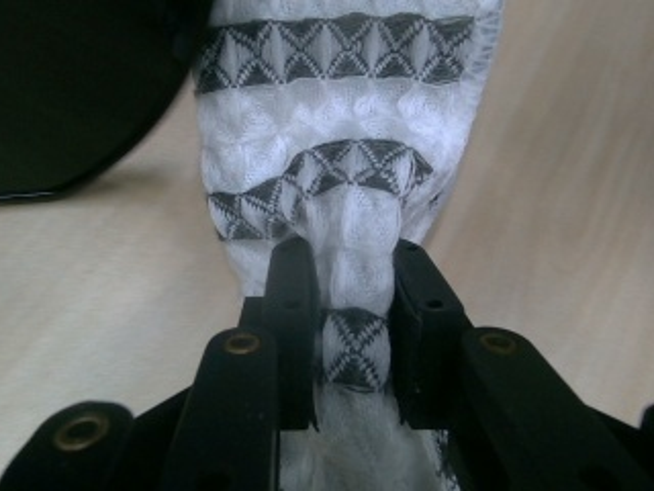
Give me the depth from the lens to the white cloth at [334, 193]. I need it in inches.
3.4 inches
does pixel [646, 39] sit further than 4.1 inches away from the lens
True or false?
True
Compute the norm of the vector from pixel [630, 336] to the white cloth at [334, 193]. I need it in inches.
4.8 inches
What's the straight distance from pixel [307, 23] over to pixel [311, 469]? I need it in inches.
3.3 inches
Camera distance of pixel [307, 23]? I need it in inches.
3.3 inches
